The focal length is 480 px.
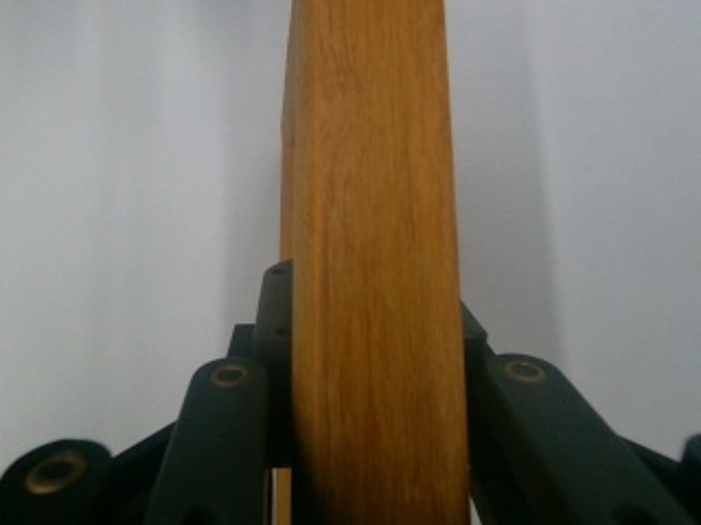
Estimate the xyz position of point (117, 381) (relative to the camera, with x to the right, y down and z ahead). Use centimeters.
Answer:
(-10.1, 5.2, 19.8)

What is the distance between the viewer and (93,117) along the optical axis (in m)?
0.214

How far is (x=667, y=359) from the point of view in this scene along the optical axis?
0.179 m

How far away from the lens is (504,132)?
195 mm

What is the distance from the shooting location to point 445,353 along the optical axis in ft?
0.231

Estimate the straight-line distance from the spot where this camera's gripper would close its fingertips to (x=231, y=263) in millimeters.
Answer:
100

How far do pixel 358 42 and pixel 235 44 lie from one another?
16.0cm

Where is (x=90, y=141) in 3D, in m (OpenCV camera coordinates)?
(-0.122, -0.057, 0.213)

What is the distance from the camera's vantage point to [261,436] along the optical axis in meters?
0.060

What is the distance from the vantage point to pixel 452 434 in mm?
68

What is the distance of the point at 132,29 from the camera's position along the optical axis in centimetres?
21.7

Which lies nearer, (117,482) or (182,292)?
(117,482)

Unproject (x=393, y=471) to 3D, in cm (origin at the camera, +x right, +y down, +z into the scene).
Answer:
(0.6, 2.9, 6.6)

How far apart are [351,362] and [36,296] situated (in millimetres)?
201

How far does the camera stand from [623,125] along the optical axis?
0.191m

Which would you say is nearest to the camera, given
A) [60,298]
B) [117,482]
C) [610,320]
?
[117,482]

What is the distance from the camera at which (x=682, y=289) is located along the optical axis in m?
0.182

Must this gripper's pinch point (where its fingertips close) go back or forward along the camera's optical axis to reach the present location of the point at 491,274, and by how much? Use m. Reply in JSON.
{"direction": "forward", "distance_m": 0.076}

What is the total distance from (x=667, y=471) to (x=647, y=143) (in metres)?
0.158

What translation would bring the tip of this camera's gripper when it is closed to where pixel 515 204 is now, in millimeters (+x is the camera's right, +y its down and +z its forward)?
(65, -29, 78)

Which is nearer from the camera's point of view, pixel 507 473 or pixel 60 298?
pixel 507 473

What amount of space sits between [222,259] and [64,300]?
0.078 m

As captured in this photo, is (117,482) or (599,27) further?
(599,27)

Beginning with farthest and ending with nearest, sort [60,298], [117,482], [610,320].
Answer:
[60,298] → [610,320] → [117,482]

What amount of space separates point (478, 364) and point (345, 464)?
0.095 feet

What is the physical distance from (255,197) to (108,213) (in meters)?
0.070

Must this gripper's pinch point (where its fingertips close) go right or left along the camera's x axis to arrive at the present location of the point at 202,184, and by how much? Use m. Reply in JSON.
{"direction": "left", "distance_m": 0.063}
